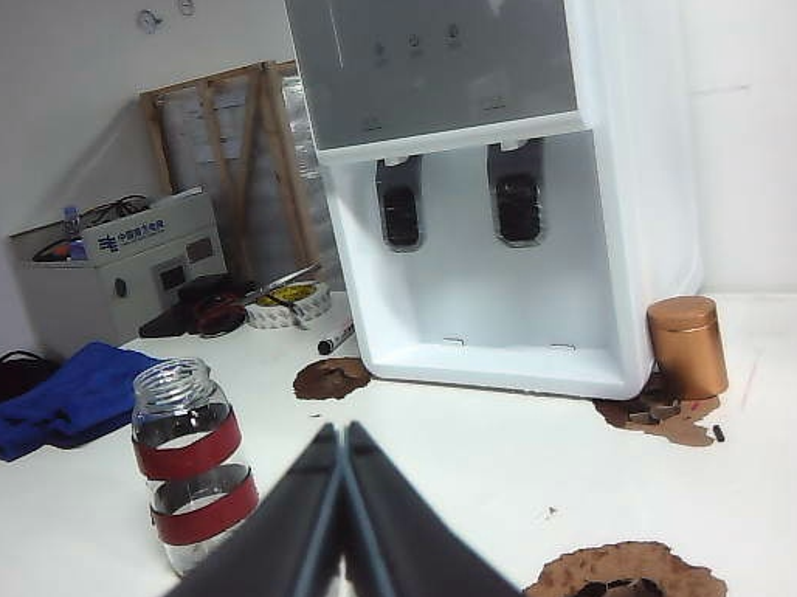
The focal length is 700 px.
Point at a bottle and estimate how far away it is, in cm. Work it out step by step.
Location: (193, 465)
Edge pixels: (144, 475), (239, 449)
Size in pixels = sqrt((239 - 144)**2 + (475 - 449)**2) = 98 px
True size ~ 5.7 cm
Distance from the camera = focal length * true size / size in pixels = 700 * 5.7 / 98 = 40.7 cm
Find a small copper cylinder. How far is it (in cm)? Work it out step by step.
Location: (683, 323)
Edge pixels: (679, 296), (696, 399)
Size in pixels = sqrt((696 - 679)**2 + (399 - 296)**2) = 104 px
True size ~ 7.7 cm
Distance from the camera = focal length * true size / size in pixels = 700 * 7.7 / 104 = 51.8 cm
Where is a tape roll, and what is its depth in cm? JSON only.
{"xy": [310, 296], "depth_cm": 91.6}
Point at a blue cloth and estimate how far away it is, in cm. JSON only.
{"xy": [82, 403], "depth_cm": 67.0}
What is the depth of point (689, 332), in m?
0.514
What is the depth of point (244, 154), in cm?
234.1
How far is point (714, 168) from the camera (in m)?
0.673
